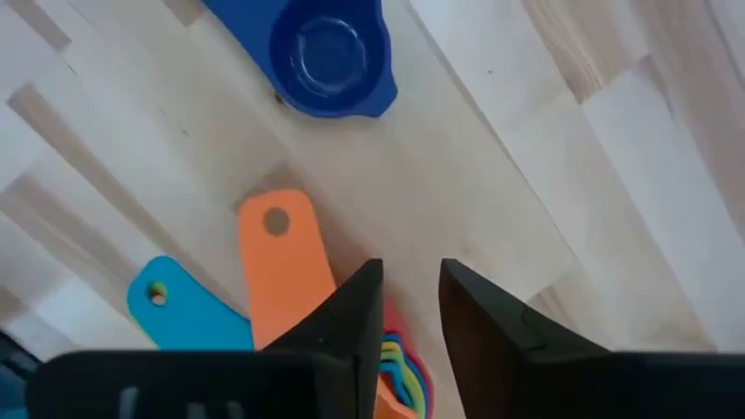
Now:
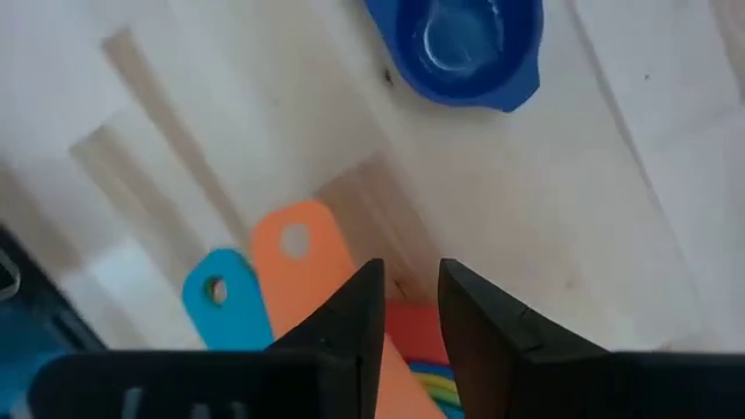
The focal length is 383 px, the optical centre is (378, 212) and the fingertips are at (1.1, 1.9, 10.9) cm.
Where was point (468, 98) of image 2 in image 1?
[344, 110]
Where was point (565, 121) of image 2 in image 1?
[430, 117]
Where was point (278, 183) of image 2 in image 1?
[196, 199]
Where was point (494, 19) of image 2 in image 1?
[355, 42]
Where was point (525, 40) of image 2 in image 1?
[380, 57]
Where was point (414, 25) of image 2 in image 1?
[289, 55]
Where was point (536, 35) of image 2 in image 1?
[386, 54]
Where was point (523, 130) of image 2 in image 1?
[397, 130]
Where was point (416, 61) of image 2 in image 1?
[297, 85]
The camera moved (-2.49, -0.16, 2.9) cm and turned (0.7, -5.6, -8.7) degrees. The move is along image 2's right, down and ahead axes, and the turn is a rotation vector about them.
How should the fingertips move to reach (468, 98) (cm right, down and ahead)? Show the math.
Match in image 1: (344, 110)
Lens distortion: small
Without the rotation = (344, 110) rotated by (-0.7, 5.6, 8.7) degrees = (397, 114)
Parallax in x = 397 - 468 = -71 px
Pixels from centre = 397 - 378 = 19 px
Depth = (focal length * move right - pixels from centre * move ahead) / parallax = (383 * (-2.49) - 19 * 2.9) / (-71) = (-953.67 - 55.1) / (-71) = -1008.77 / (-71) = 14.2 cm
Right of the camera = (x - centre x) * depth / focal length = (468 - 378) * 14.2 / 383 = 3.3 cm
Down from the camera = (y - centre y) * depth / focal length = (98 - 212) * 14.2 / 383 = -4.2 cm
From the fingertips = (right, down, depth) - fingertips = (3.3, -4.2, 14.2) - (1.1, 1.9, 10.9) = (2.2, -6.1, 3.3) cm
Between the fingers? no
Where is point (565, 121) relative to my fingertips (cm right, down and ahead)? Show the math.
Match in image 1: (430, 117)
Lens distortion: small
Without the rotation = (430, 117) rotated by (-0.7, 5.6, 8.7) degrees = (482, 132)
Parallax in x = 482 - 565 = -83 px
Pixels from centre = 482 - 378 = 104 px
Depth = (focal length * move right - pixels from centre * move ahead) / parallax = (383 * (-2.49) - 104 * 2.9) / (-83) = (-953.67 - 301.6) / (-83) = -1255.27 / (-83) = 15.1 cm
Right of the camera = (x - centre x) * depth / focal length = (565 - 378) * 15.1 / 383 = 7.4 cm
Down from the camera = (y - centre y) * depth / focal length = (121 - 212) * 15.1 / 383 = -3.6 cm
From the fingertips = (right, down, depth) - fingertips = (7.4, -3.6, 15.1) - (1.1, 1.9, 10.9) = (6.3, -5.5, 4.2) cm
Between the fingers? no
